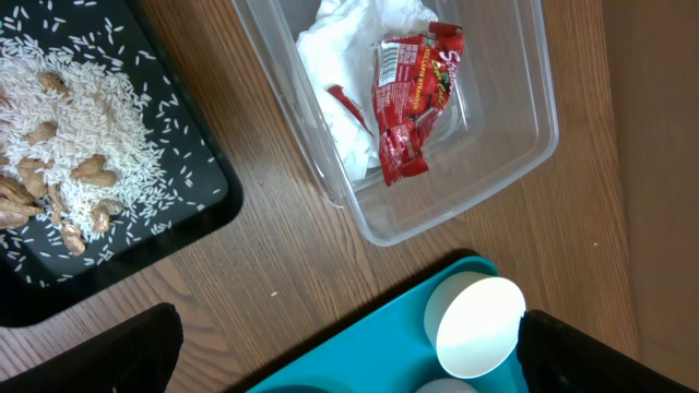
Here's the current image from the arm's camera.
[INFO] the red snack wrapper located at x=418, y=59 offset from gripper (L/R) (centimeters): right by 5.2
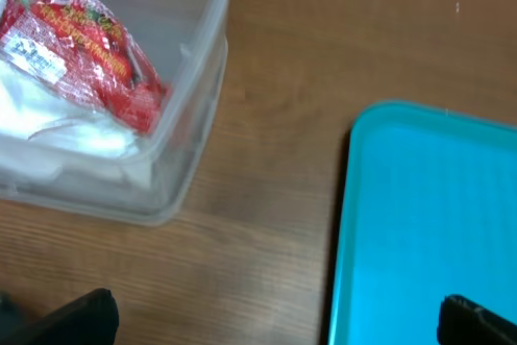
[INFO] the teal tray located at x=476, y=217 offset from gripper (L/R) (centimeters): right by 16.4
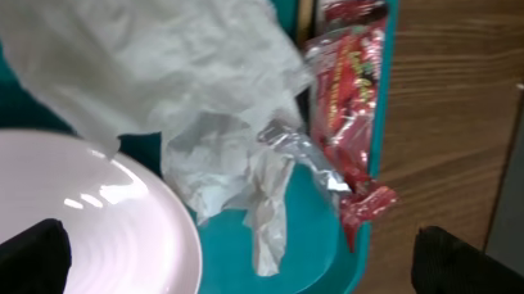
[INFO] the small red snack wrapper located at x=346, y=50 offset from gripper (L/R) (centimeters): right by 5.4
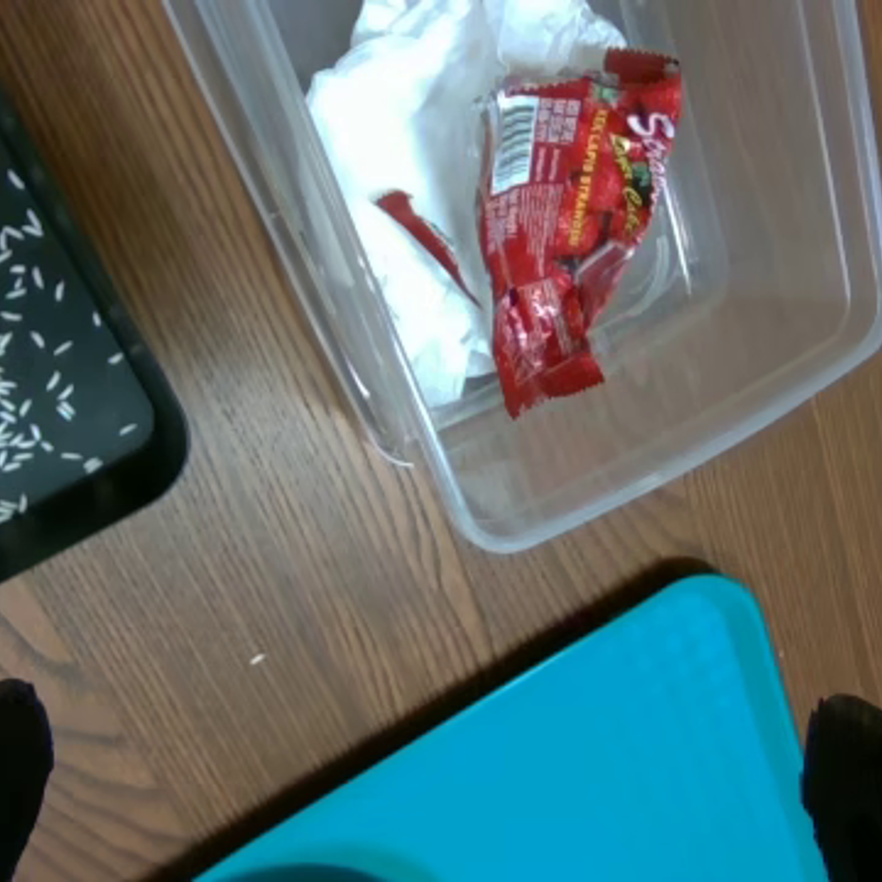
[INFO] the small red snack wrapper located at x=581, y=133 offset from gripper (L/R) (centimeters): right by 5.1
